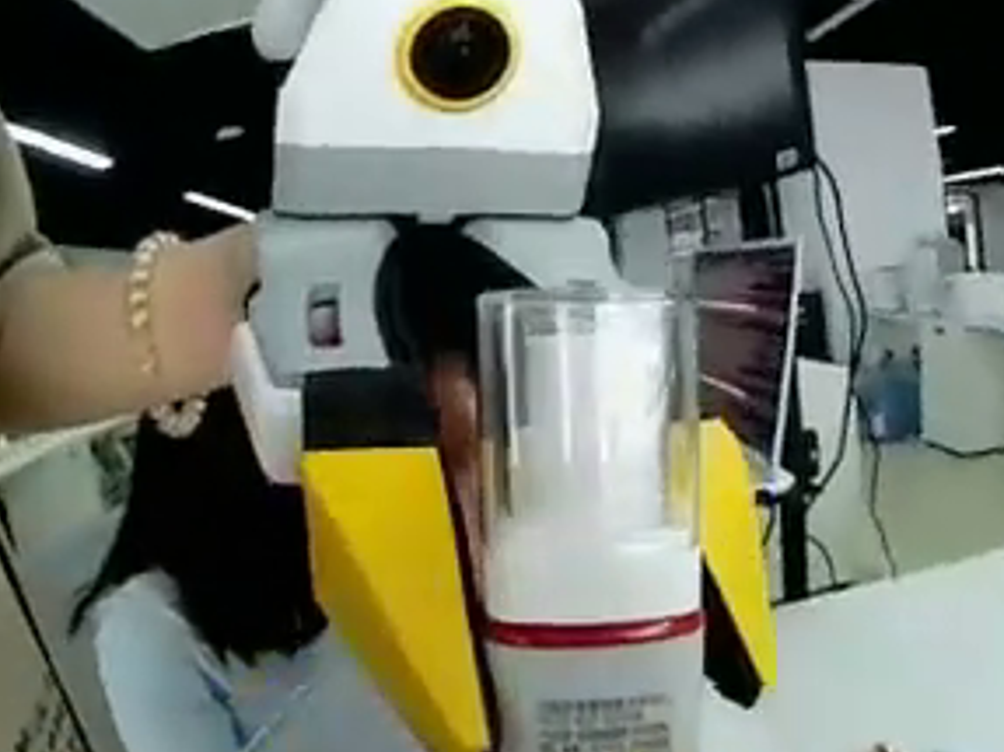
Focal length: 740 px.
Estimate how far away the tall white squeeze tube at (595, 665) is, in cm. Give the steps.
Physical size ≈ 2.5 cm
Opposite edges: (492, 667), (702, 663)
Apparent size = √((702 − 492)² + (667 − 663)²) = 210 px
Distance = focal length × physical size ÷ apparent size = 740 × 2.5 ÷ 210 = 8.8 cm
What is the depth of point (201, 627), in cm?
62.2
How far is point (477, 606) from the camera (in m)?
0.096
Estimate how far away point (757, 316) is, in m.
0.770
